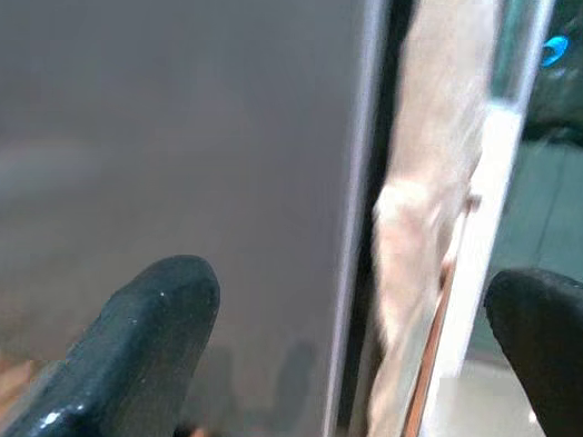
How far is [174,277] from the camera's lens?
8.5 cm

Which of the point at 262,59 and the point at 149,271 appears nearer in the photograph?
the point at 149,271

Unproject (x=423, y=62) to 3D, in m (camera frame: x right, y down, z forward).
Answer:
(0.064, -0.075, 0.219)

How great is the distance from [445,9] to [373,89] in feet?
0.163

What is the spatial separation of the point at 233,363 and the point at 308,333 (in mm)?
72

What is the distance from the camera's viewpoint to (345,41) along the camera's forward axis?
22.1 cm

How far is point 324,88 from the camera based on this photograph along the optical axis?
0.762 feet

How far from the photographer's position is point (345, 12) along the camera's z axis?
21.6 cm

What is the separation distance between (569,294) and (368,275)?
0.602 ft

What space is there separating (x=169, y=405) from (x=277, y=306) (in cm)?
21.6

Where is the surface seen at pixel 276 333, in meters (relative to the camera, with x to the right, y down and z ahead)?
(-0.010, 0.077, 0.300)

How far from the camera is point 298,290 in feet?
0.916

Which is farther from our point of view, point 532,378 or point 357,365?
point 357,365

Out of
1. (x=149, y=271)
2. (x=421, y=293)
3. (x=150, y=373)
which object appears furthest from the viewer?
(x=421, y=293)

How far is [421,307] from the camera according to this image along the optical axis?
0.287 meters

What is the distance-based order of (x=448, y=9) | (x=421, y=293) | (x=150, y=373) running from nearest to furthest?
(x=150, y=373) → (x=448, y=9) → (x=421, y=293)

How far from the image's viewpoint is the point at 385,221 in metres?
0.234

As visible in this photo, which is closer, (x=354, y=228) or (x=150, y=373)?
(x=150, y=373)

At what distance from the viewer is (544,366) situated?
7.9 cm

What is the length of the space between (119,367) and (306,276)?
0.705ft

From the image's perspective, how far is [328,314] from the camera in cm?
27.6

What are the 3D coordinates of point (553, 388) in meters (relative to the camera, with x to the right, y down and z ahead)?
(0.046, 0.030, 0.076)

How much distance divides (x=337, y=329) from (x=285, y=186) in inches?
3.72
